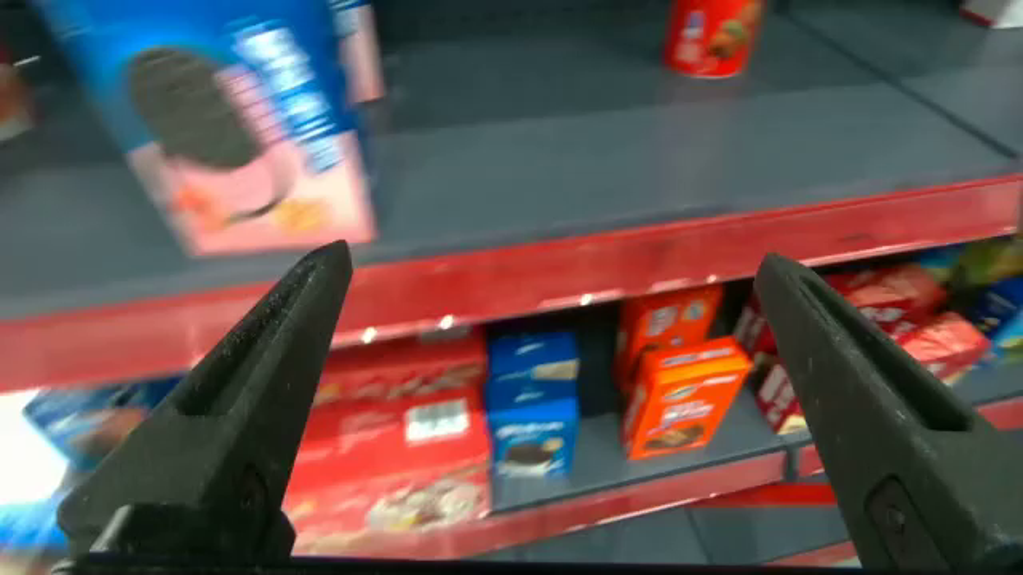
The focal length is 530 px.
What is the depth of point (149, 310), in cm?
28.2
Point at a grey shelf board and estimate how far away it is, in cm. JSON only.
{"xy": [545, 138], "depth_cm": 37.6}
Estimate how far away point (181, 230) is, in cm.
31.0
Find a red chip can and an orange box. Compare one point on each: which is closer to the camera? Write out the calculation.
Red chip can: at (712, 32), depth ≈ 41.1 cm
Orange box: at (694, 374), depth ≈ 54.0 cm
Compare the depths: 41.1 < 54.0
Answer: red chip can
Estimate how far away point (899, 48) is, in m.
0.480
